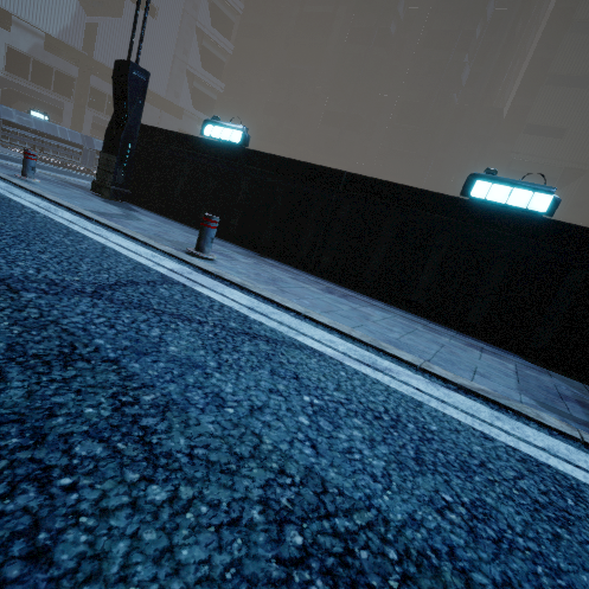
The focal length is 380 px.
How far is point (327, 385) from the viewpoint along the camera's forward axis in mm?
2386

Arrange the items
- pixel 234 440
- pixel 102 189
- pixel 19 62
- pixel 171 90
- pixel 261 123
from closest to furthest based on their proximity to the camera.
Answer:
pixel 234 440 → pixel 102 189 → pixel 19 62 → pixel 171 90 → pixel 261 123

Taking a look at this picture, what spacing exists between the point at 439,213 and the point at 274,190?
319 centimetres

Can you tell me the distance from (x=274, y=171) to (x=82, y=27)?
54.5 metres

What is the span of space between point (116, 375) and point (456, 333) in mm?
5611

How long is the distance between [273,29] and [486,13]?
119ft

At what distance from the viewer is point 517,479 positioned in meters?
2.02

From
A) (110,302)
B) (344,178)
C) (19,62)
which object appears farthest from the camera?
(19,62)

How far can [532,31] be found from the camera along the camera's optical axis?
227 ft

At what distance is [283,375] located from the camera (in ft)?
7.60

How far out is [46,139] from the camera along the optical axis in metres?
23.7

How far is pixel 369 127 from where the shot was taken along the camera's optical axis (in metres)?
65.2

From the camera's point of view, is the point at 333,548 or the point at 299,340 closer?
the point at 333,548

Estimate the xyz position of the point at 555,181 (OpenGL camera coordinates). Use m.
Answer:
(34.02, 14.53, -54.54)

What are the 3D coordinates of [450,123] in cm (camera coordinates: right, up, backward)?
(2247, 2462, -5978)

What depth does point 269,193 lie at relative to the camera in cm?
799

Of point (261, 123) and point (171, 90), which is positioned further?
point (261, 123)

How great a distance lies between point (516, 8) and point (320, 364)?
73087 mm

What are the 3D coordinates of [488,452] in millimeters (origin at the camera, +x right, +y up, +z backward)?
(1112, -919, -2230)

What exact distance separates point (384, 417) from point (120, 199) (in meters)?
9.10

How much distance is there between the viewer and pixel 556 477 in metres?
2.21

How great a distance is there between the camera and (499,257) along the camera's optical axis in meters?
6.14
